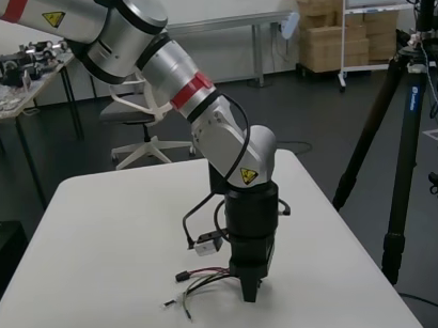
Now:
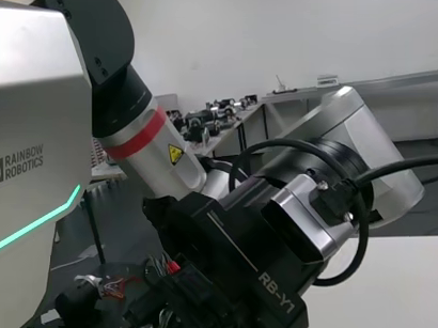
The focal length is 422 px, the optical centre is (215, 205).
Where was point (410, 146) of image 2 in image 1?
[230, 86]
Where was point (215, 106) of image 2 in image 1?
[31, 48]
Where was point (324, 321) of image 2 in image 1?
[175, 229]
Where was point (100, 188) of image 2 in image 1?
out of view
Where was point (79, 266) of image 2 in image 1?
out of view
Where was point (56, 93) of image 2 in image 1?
out of view
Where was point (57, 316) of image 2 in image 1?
out of view
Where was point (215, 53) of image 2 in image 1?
out of view
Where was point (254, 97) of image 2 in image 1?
hidden
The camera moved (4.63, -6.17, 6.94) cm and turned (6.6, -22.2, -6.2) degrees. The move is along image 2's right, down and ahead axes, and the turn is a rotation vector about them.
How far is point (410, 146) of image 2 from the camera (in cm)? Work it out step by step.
Same point in image 1: (230, 86)
Lens distortion: small
Without the rotation = (230, 86) rotated by (-6.6, 22.2, 6.2) degrees = (414, 140)
Parallax in y = 140 - 146 = -6 px, too small to triangulate
Depth ~ 438.7 cm
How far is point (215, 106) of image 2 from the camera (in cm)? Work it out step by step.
Same point in image 1: (31, 48)
Lens distortion: small
Without the rotation = (31, 48) rotated by (-6.6, 22.2, 6.2) degrees = (221, 103)
Parallax in x = 221 - 215 = 6 px, too small to triangulate
Depth ~ 476.4 cm
